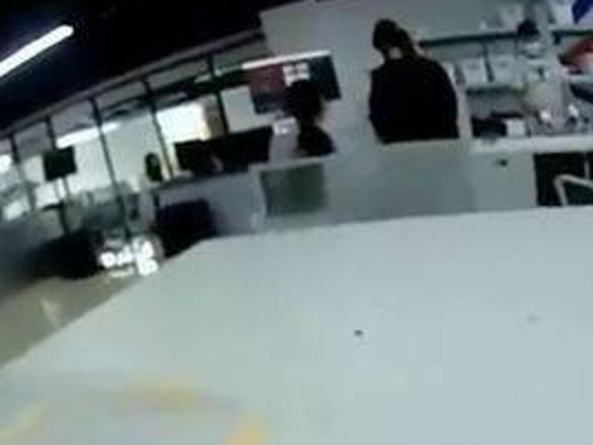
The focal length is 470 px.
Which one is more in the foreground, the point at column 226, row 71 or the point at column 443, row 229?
the point at column 443, row 229
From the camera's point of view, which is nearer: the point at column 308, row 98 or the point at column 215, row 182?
the point at column 308, row 98
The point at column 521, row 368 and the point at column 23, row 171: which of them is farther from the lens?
the point at column 23, row 171
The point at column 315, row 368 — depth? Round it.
46 centimetres
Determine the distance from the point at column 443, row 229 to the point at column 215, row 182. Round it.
365 centimetres
